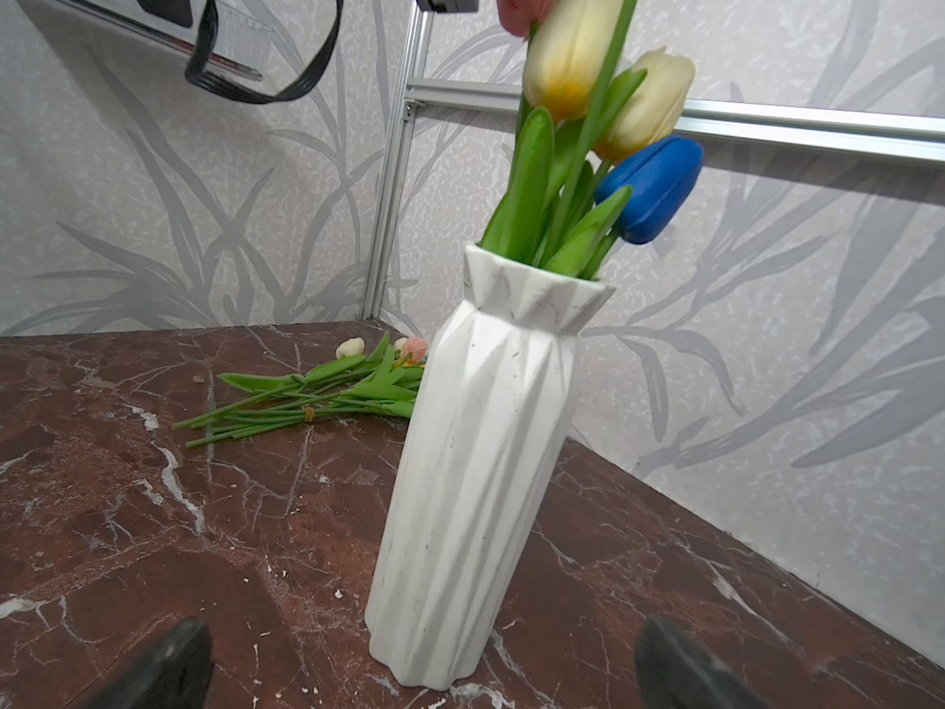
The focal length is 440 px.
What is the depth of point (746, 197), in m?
0.484
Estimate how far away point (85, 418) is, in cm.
41.6
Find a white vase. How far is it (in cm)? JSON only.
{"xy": [496, 395], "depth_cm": 19.3}
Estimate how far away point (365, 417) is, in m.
0.536
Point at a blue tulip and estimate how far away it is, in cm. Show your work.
Pixel: (660, 170)
Opposite edges: (631, 155), (677, 210)
Size in the image = sqrt((677 - 631)**2 + (210 - 155)**2) = 72 px
True size ~ 3.0 cm
Depth = focal length * true size / size in the image = 440 * 3.0 / 72 = 18.3 cm
